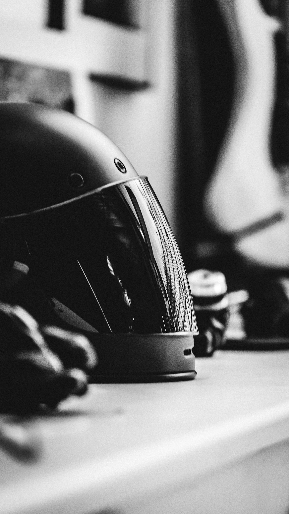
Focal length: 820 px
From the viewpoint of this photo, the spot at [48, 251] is 72.8 cm away.
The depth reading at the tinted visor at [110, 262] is 73.1 cm.
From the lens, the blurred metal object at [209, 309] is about 95.8 cm away.
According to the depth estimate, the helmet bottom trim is 73.4 cm from the camera.
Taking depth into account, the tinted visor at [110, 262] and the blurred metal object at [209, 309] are 25.7 cm apart.
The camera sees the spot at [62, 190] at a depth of 72.7 cm.
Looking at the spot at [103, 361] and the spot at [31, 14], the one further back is the spot at [31, 14].
